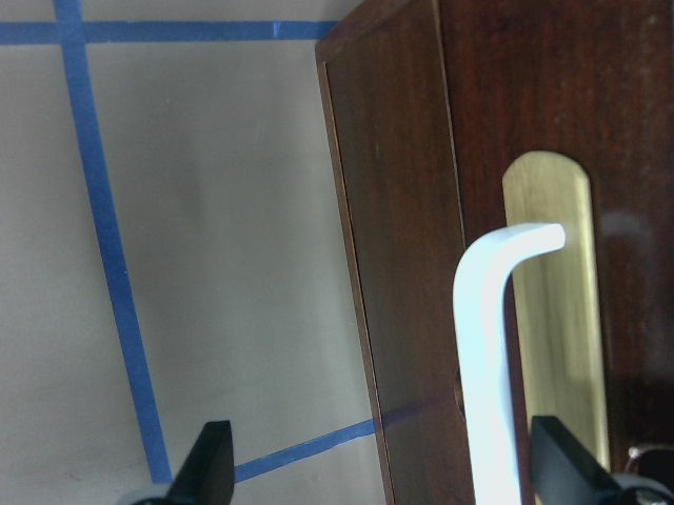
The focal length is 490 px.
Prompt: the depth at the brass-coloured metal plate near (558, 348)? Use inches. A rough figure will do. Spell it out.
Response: Six inches

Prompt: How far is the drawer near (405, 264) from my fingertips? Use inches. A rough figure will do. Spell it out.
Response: Four inches

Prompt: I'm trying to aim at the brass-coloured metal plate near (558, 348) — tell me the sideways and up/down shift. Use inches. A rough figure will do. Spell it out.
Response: Two inches to the right / one inch up

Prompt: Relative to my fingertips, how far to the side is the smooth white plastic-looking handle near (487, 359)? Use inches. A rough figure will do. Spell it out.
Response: One inch to the right

